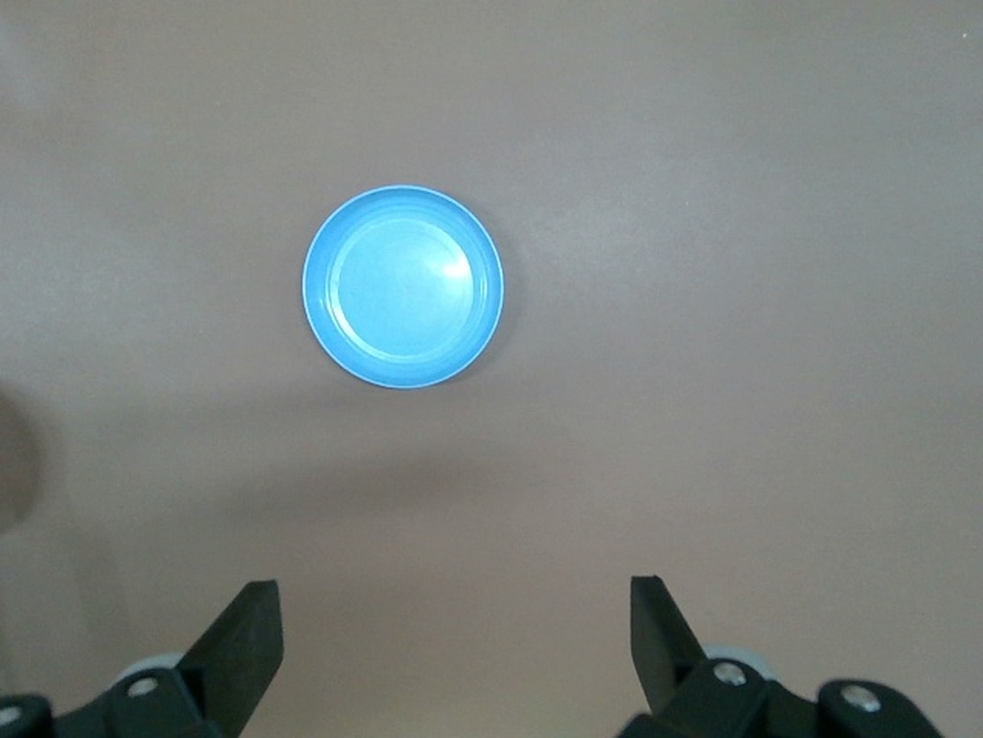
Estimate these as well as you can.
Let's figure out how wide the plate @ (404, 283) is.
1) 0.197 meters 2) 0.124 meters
1) 0.197 meters
